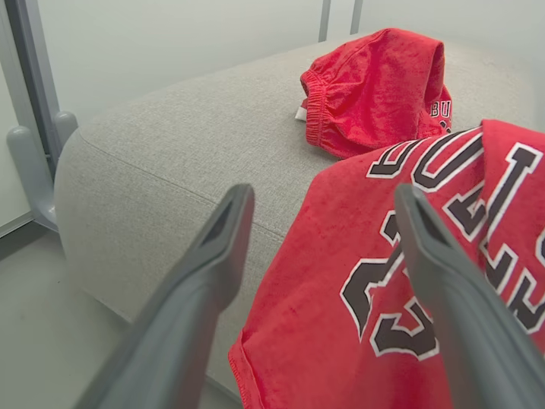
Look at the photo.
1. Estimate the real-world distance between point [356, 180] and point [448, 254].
around 16.0 cm
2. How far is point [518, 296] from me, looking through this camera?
around 14.8 cm
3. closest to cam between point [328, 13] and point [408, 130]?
point [408, 130]
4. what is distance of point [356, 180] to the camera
around 22.7 cm
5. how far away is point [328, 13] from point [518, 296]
around 148.7 cm
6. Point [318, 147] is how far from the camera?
around 39.0 cm
